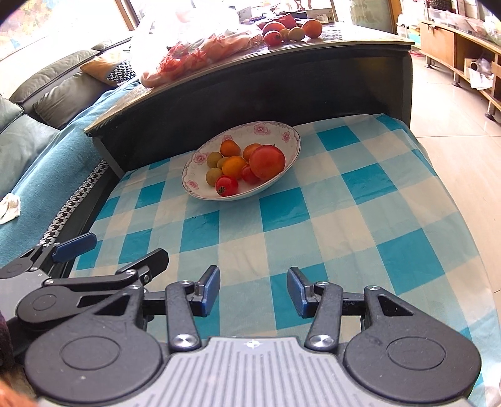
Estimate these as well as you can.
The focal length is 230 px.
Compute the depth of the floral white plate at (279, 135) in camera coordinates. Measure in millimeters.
around 358 mm

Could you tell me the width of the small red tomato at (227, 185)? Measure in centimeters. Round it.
around 3 cm

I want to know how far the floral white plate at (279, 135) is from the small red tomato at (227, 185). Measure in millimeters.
around 133 mm

